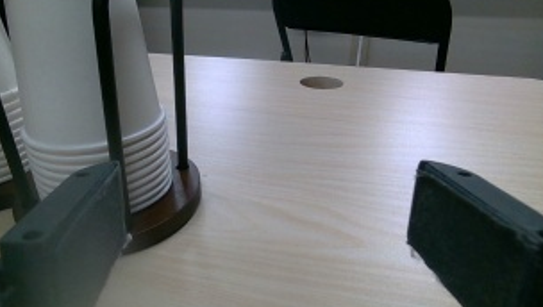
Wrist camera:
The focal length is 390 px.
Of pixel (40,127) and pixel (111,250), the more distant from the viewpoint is pixel (40,127).
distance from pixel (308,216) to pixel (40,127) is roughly 14.7 cm
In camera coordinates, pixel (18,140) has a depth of 21.7 cm.
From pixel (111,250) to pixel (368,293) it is 12.5 cm.
